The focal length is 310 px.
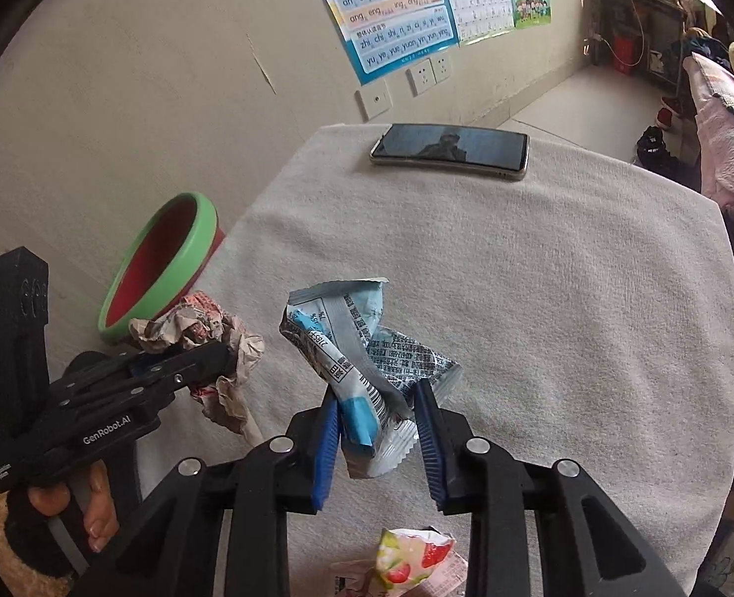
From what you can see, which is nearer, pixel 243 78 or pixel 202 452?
pixel 202 452

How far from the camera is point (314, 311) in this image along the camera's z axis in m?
0.127

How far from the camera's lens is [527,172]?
235mm

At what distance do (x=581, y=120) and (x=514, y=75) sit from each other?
0.345 meters

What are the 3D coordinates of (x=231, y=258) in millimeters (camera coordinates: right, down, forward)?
(-144, -44, 302)

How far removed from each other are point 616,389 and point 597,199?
163 millimetres

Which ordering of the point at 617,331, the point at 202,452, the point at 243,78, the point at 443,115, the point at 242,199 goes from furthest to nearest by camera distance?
the point at 443,115 > the point at 242,199 > the point at 243,78 > the point at 202,452 > the point at 617,331

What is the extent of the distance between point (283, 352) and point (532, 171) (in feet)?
0.878

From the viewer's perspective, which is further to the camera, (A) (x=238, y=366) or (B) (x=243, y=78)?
(B) (x=243, y=78)

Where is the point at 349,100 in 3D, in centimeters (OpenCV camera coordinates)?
(-4.4, -45.5, 59.5)

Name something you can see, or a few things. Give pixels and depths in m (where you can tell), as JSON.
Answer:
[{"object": "pinyin chart", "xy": [391, 24]}, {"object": "strawberry-printed wrapper", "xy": [411, 560]}, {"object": "crumpled blue-and-white snack wrapper", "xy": [362, 356], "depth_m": 0.118}]

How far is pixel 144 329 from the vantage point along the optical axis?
15.0cm

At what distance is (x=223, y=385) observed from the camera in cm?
16.4

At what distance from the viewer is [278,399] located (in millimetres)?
204

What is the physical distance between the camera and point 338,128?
0.374 meters

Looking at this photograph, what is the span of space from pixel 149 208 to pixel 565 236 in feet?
2.073

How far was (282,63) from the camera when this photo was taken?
0.451m

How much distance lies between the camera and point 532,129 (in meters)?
0.911
